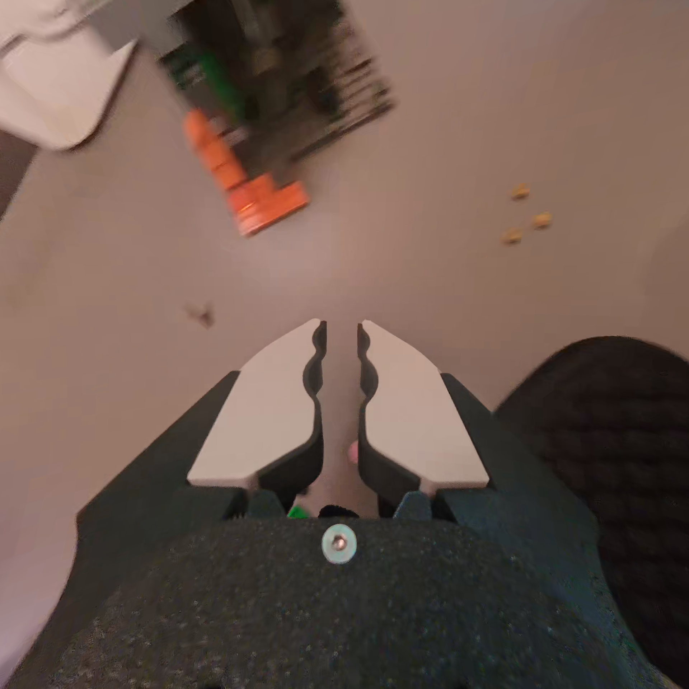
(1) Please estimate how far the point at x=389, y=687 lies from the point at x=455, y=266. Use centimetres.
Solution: about 18.4 cm
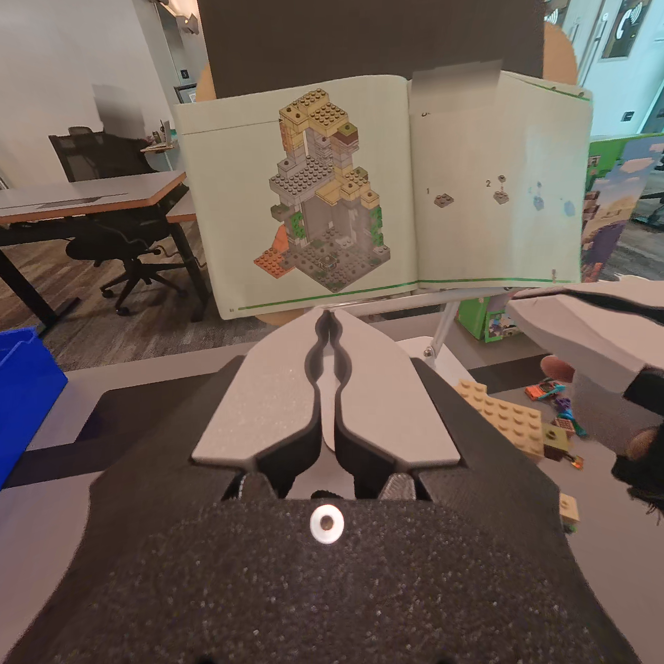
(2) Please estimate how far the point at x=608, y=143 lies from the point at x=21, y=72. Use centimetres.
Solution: about 508.8 cm
